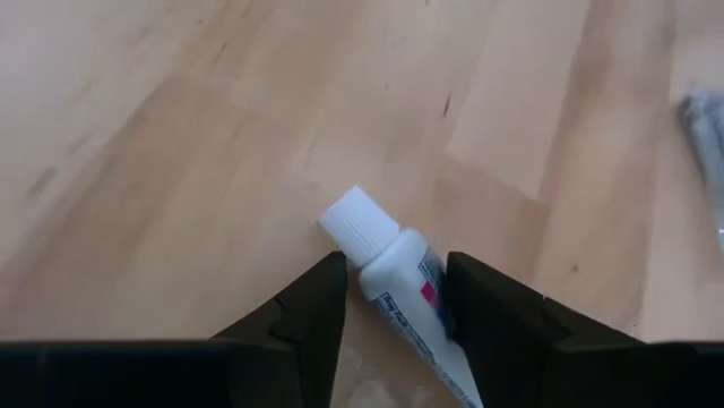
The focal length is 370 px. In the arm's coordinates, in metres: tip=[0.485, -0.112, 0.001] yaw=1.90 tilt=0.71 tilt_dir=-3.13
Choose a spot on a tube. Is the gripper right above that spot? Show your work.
Tube: pixel (399, 285)
Going straight down, the gripper lands at: (398, 271)
Error right in the image: about -0.005 m
Error up in the image: about -0.007 m
Image right, in the arm's axes = (cos(yaw), sin(yaw)) = (cos(1.90), sin(1.90)) = (-0.323, 0.946)
Image up, in the arm's axes = (-sin(yaw), cos(yaw)) = (-0.946, -0.323)
Move = error right * image right + error up * image up = -0.005 * (-0.323, 0.946) + (-0.007) * (-0.946, -0.323) = (0.008, -0.002) m
New position = tip + move = (0.485, -0.112) + (0.008, -0.002) = (0.493, -0.114) m
Length of the move = sqrt(0.008^2 + (-0.002)^2) = 0.008 m
Lined up (within 0.02 m)? 0.008 < 0.02, so yes
